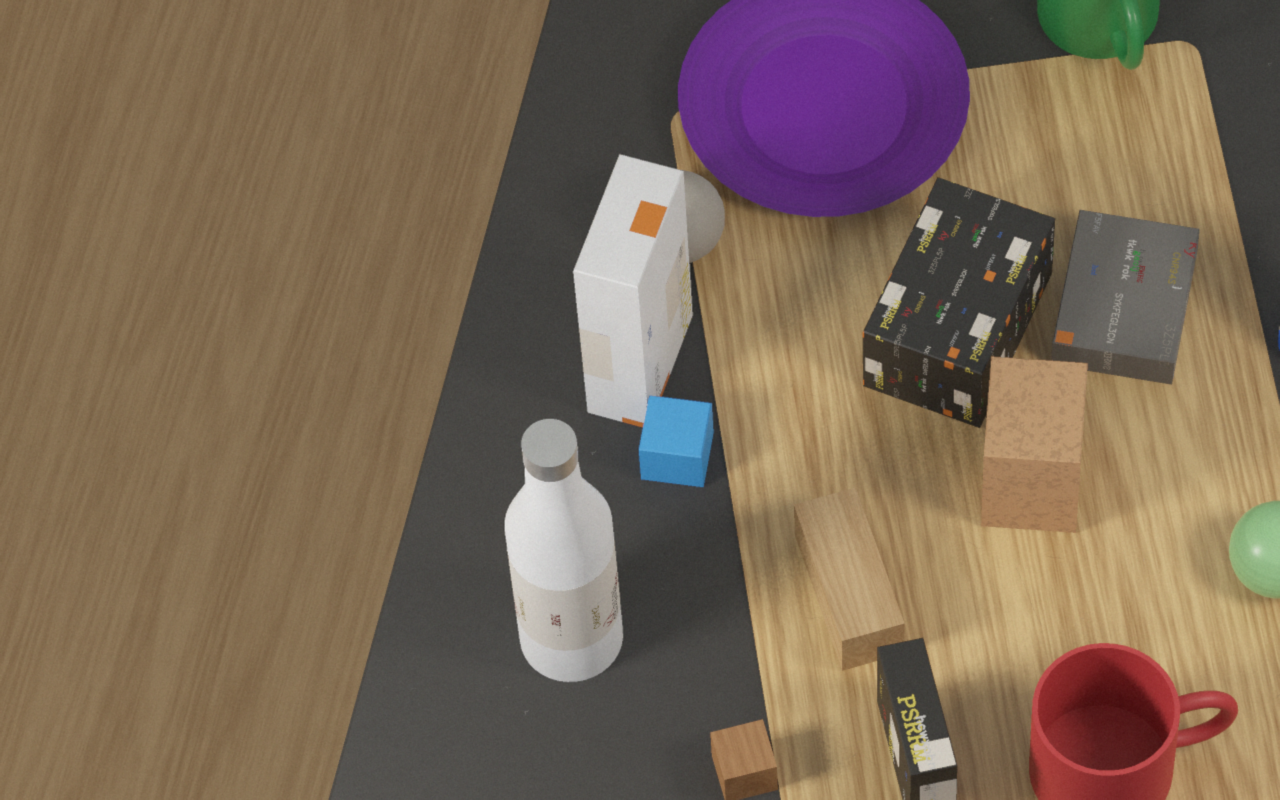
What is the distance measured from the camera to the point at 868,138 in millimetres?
3116

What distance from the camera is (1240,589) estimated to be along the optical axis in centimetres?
295.8

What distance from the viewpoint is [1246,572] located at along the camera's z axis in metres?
2.923

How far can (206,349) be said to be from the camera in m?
4.079

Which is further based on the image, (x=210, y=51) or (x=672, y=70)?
(x=210, y=51)

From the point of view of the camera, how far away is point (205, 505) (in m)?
4.009

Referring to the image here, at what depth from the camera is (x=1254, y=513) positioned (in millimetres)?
2926

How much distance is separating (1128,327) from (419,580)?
445 millimetres

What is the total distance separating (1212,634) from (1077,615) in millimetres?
79

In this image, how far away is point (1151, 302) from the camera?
3023mm

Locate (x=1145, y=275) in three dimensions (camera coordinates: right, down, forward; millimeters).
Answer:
(301, -74, 3033)

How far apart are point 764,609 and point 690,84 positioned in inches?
14.07

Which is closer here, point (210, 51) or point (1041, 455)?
point (1041, 455)

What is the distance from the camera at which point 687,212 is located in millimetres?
3037

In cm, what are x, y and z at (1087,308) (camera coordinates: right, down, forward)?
(26.6, -5.4, 302.3)

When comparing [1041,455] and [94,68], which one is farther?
[94,68]

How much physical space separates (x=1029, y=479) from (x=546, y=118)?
0.414 meters
